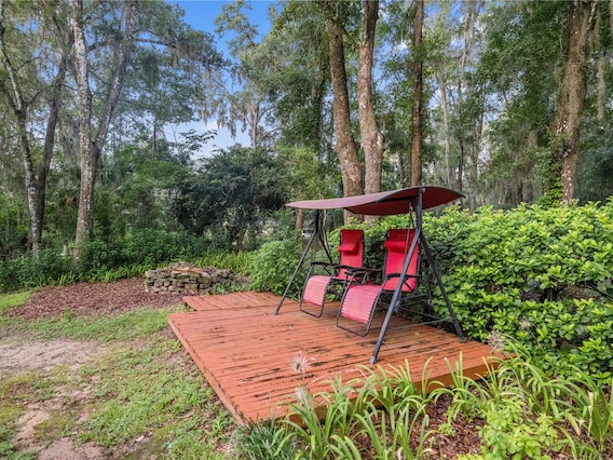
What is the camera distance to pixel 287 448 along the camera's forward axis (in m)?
1.69

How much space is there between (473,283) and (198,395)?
252 centimetres

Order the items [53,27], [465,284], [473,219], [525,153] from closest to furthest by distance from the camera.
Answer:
[465,284] < [473,219] < [53,27] < [525,153]

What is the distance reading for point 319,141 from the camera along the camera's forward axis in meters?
10.6

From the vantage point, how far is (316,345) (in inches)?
117

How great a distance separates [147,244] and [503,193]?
14.9 meters

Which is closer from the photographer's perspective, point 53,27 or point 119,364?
point 119,364

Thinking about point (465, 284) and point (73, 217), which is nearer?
point (465, 284)

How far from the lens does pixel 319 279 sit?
371 cm

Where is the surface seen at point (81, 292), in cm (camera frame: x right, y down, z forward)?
(-471, 130, 701)

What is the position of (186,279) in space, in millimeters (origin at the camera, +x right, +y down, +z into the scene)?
(-2525, 1027, 7077)

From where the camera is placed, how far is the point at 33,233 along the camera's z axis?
8.53 metres

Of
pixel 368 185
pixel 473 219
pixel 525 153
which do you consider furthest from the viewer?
pixel 525 153

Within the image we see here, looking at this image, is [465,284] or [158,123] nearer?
[465,284]

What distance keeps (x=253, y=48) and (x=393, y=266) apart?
14.8 m

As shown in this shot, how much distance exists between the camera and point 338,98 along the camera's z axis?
7.18 meters

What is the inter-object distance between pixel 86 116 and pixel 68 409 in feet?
27.5

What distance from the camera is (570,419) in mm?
1862

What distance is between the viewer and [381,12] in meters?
9.67

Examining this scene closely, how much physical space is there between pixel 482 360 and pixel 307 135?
895cm

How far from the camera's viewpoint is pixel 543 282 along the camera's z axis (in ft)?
8.75

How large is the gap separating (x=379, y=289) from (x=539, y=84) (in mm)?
10751

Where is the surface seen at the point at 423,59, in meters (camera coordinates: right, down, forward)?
(2.86, -4.17, 8.48)
